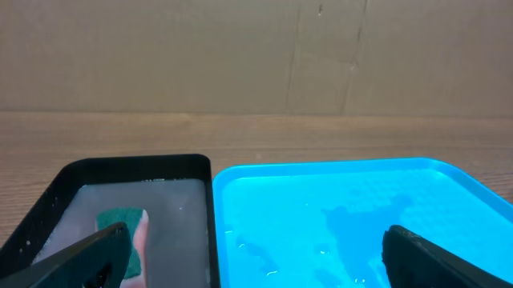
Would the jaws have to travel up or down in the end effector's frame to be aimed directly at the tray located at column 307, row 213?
down

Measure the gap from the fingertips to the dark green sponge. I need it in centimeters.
23.5 cm

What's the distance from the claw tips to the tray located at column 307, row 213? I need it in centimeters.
26.1 cm

